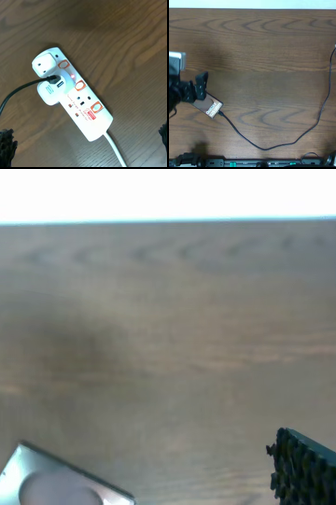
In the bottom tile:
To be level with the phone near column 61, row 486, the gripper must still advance 17.7cm.
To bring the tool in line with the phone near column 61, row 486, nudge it left.
